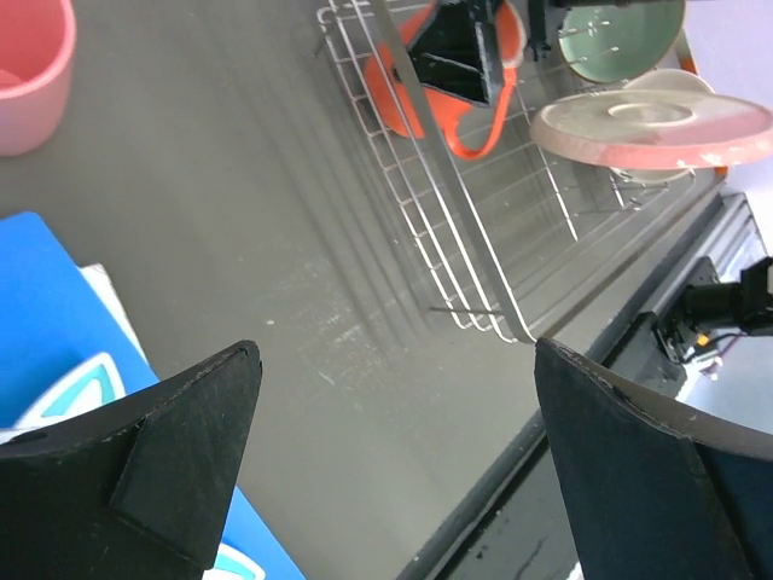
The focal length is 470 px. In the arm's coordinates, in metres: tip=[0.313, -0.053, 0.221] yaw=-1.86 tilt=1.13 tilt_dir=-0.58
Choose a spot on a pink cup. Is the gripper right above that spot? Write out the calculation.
Pink cup: pixel (39, 33)
Going straight down, the gripper lands at: (241, 364)
Offset right in the image ≈ -0.124 m
Offset up in the image ≈ 0.160 m
Image right, in the arm's axes = (cos(yaw), sin(yaw)) = (cos(-1.86), sin(-1.86)) = (-0.285, -0.958)
Image up, in the arm's axes = (-sin(yaw), cos(yaw)) = (0.958, -0.285)
Move = offset right × image right + offset up × image up = -0.124 × (-0.285, -0.958) + 0.160 × (0.958, -0.285) = (0.189, 0.073) m
Goal = tip + move = (0.313, -0.053) + (0.189, 0.073) = (0.502, 0.020) m
Length of the move = √(0.189² + 0.073²) = 0.203 m
Lined up (within 0.02 m)? 0.203 ≥ 0.02, so no
